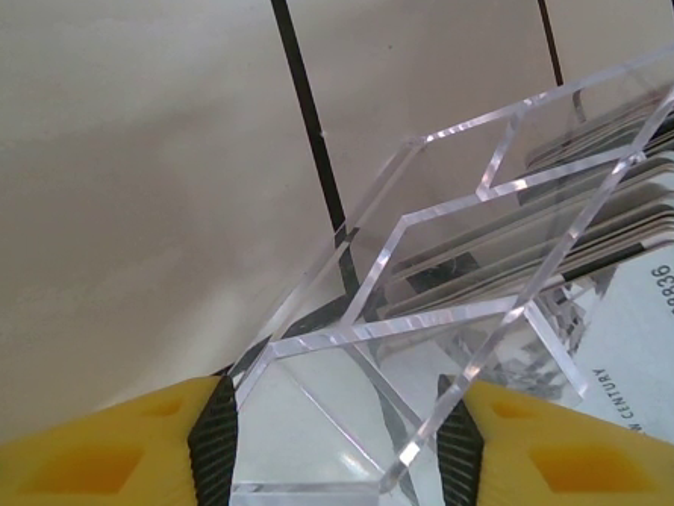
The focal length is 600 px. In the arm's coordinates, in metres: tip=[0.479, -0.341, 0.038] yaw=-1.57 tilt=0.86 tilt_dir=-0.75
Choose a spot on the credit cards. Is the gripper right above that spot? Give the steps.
Credit cards: pixel (671, 284)
Spot straight below the gripper: (255, 383)
Offset right in the picture ≈ 0.038 m
Offset up in the picture ≈ 0.019 m
Picture right, in the arm's axes = (cos(yaw), sin(yaw)) = (cos(-1.57), sin(-1.57)) = (0.001, -1.000)
Picture up, in the arm's axes = (-sin(yaw), cos(yaw)) = (1.000, 0.001)
Move = offset right × picture right + offset up × picture up = 0.038 × (0.001, -1.000) + 0.019 × (1.000, 0.001) = (0.019, -0.038) m
Target = tip + move = (0.479, -0.341) + (0.019, -0.038) = (0.498, -0.379) m
Distance to move = √(0.019² + (-0.038)²) = 0.042 m
Lined up (within 0.02 m)? 0.042 ≥ 0.02, so no
